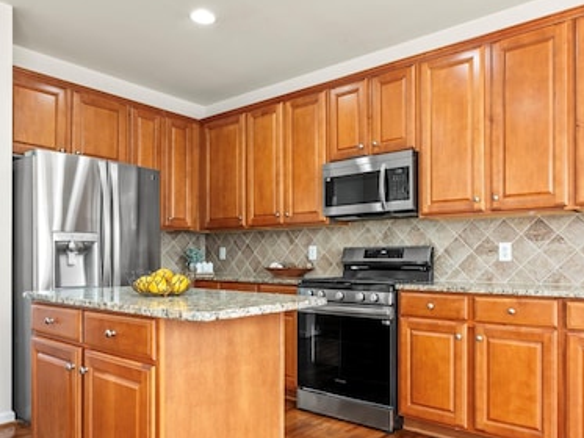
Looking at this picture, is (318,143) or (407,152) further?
(318,143)

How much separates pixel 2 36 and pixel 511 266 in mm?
3450

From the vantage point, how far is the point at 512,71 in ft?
9.25

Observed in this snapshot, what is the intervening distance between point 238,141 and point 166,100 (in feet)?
2.76

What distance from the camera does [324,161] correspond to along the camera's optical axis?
12.2 ft

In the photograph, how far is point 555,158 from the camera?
2630 millimetres

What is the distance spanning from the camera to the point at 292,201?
3.91m

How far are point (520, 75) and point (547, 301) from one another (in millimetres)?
1295

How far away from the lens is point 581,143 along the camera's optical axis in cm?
253

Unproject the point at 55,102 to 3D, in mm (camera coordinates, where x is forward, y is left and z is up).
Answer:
(3727, 1713, 834)

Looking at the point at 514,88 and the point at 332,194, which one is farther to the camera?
the point at 332,194

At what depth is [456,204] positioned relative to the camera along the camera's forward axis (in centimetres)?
298

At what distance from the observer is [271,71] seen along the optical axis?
4.03 metres

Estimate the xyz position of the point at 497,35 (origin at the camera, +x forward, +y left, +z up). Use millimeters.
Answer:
(2895, -1198, 1060)

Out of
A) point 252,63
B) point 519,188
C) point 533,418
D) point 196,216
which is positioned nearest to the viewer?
point 533,418

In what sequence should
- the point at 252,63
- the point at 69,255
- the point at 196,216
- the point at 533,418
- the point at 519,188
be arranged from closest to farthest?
the point at 533,418 → the point at 519,188 → the point at 69,255 → the point at 252,63 → the point at 196,216

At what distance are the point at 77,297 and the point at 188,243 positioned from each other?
2958 mm

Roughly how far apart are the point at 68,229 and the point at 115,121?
1220mm

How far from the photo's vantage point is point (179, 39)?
3518 mm

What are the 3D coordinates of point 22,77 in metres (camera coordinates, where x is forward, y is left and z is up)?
(3.56, 1.85, 0.96)

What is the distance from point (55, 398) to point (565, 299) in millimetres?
2365

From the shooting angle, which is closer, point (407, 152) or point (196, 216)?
point (407, 152)

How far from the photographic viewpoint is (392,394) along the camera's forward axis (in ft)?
9.33
